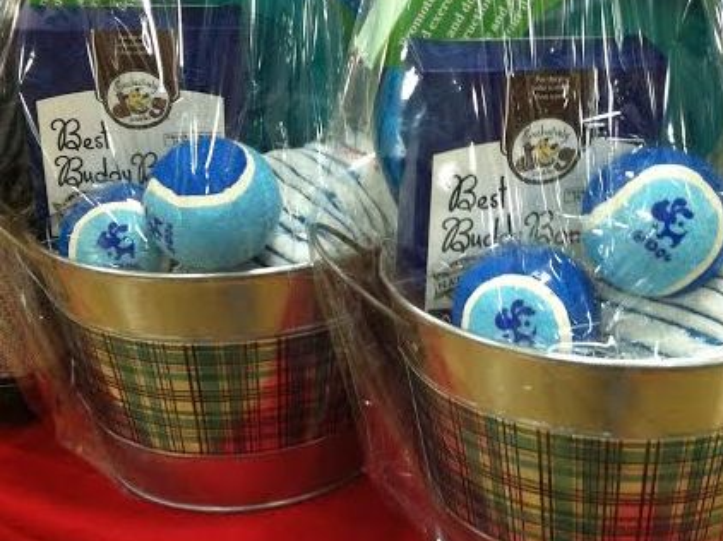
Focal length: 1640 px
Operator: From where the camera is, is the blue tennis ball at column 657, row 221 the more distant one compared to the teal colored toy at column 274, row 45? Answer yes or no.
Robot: no
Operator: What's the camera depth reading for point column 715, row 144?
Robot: 786 mm
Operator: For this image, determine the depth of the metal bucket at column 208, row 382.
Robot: 798 mm
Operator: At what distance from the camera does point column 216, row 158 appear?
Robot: 763 mm
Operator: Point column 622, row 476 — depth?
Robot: 710 mm
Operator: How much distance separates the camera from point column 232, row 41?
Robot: 875 mm
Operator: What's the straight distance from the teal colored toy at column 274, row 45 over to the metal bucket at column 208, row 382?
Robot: 191 mm
